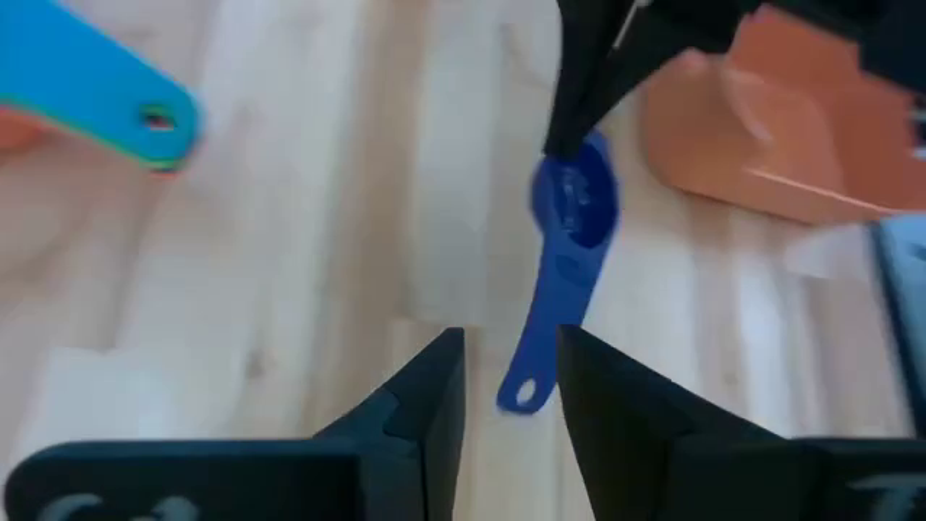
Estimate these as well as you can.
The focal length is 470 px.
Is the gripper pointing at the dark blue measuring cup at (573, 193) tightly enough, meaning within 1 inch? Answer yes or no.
No.
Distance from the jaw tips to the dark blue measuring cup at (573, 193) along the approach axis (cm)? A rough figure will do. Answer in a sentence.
Depth-wise, along the approach, the dark blue measuring cup at (573, 193) lies in front of the fingers by 11 centimetres.
